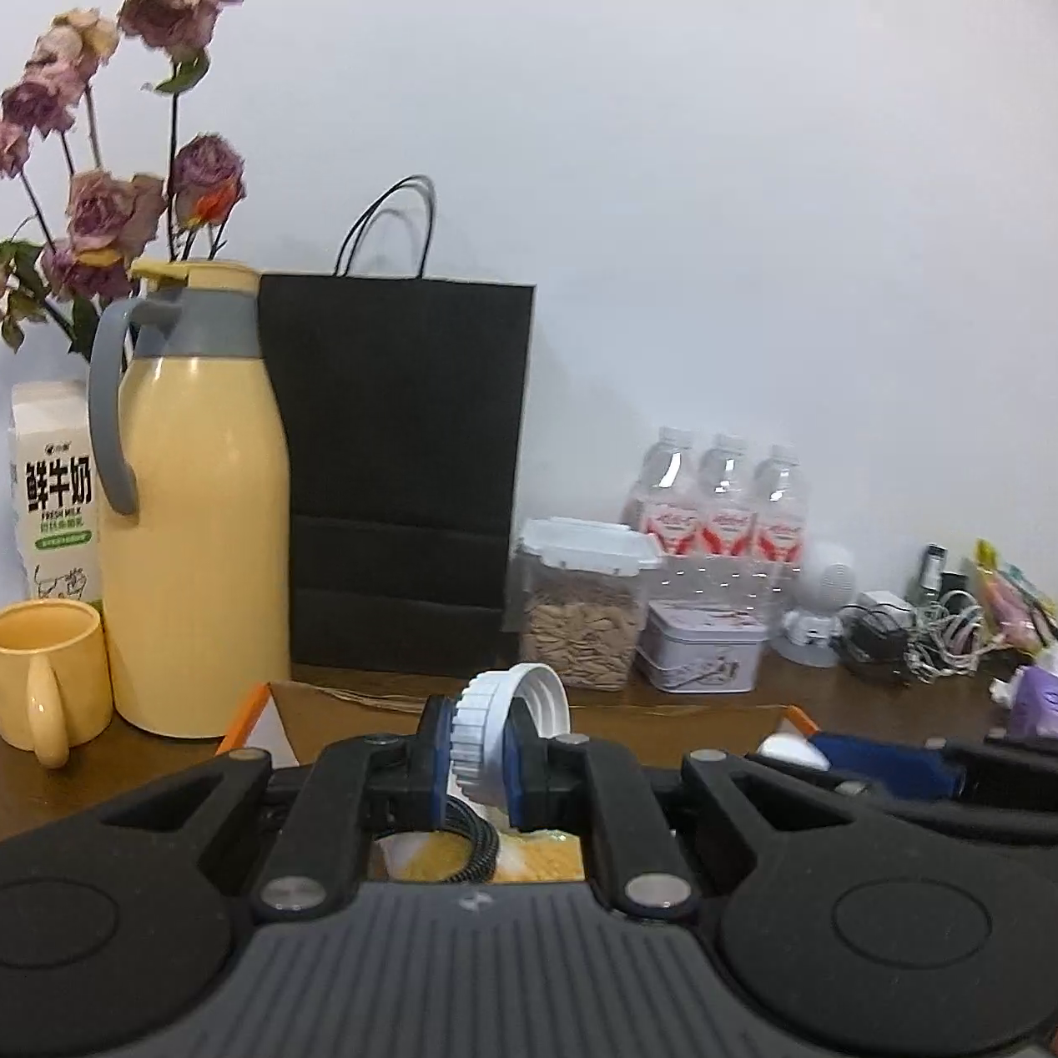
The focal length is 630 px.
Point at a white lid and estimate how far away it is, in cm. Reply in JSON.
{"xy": [563, 544], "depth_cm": 50.4}
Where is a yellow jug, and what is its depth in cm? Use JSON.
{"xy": [188, 435], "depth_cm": 34.1}
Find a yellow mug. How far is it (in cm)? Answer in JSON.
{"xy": [53, 687], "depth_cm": 30.3}
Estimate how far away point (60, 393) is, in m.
0.42
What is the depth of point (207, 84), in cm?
47.0
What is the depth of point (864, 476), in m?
0.63
